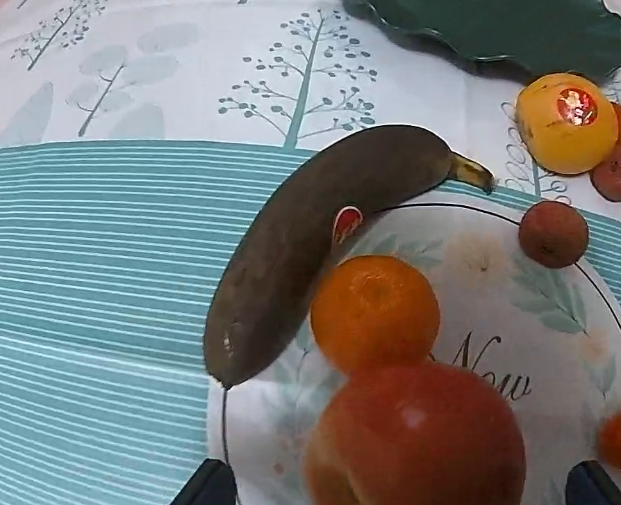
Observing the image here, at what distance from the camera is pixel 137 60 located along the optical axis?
247 mm

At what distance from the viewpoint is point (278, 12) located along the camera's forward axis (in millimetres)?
263

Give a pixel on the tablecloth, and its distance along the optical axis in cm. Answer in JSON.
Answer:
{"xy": [43, 295], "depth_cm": 18.1}

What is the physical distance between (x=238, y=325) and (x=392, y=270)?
0.057 metres

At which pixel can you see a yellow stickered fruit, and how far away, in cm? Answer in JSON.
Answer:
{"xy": [567, 124], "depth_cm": 16.9}

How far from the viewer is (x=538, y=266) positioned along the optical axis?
0.181 meters

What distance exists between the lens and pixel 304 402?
15.8 centimetres

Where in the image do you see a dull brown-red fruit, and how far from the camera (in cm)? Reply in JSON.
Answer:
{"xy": [553, 233], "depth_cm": 16.3}

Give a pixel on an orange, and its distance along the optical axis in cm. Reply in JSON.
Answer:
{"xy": [375, 310], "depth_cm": 13.7}

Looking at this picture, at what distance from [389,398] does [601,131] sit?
0.166 m

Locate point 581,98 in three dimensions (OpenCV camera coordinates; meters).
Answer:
(0.121, -0.081, 0.166)

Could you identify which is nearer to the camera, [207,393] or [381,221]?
[207,393]

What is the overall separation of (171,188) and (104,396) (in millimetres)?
100

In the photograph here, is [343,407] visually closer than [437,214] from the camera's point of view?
Yes

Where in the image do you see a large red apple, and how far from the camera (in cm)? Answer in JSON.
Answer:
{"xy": [415, 468], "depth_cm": 9.3}

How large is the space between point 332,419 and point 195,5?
298 mm

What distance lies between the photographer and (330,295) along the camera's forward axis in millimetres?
146

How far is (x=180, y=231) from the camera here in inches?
7.52

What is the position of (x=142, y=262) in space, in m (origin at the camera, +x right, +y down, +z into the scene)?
(-0.077, 0.001, 0.185)

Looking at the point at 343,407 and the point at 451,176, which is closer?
the point at 343,407

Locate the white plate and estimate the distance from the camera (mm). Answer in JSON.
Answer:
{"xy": [565, 321], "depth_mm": 170}

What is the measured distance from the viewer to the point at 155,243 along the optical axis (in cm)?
18.9

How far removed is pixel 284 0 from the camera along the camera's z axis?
27.1 cm
